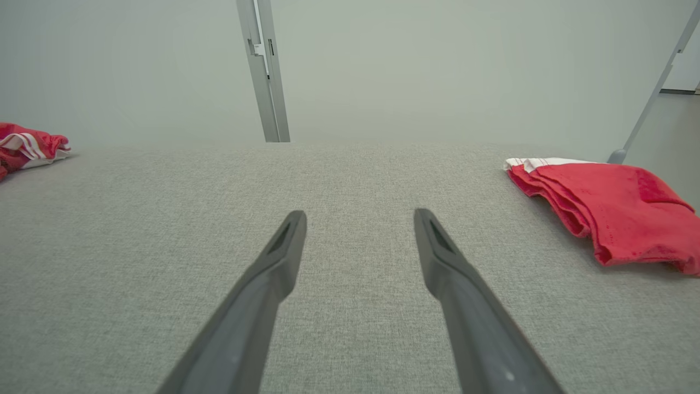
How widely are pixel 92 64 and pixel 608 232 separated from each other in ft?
3.614

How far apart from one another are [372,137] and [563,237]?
0.572 meters

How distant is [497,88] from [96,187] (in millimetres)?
826

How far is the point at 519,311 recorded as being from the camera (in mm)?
194

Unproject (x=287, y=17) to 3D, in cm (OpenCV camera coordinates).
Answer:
(-14.2, -41.8, 61.5)

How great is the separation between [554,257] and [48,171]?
668mm

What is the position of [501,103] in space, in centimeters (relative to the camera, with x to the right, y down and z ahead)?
(39.8, -24.6, 69.9)

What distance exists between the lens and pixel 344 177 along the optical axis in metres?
0.344

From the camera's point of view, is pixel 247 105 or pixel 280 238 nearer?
pixel 280 238

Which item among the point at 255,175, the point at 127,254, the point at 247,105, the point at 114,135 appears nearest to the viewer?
the point at 127,254

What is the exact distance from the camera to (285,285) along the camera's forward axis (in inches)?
3.27

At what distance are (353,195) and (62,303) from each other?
10.60 inches

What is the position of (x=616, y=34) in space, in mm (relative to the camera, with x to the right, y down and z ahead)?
(627, -384, 593)

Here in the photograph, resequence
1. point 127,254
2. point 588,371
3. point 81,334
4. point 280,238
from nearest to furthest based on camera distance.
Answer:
point 280,238
point 588,371
point 81,334
point 127,254

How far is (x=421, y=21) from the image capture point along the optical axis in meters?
0.606

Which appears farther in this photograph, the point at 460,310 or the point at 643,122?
the point at 643,122

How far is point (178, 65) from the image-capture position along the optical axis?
68.6cm

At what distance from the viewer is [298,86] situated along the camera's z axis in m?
0.703

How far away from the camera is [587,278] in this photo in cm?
21.6

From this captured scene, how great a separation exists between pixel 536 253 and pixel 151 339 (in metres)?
0.313

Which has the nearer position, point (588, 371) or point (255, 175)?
point (588, 371)

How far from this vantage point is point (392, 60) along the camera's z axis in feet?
2.151

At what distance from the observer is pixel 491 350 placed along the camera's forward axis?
5.7 centimetres
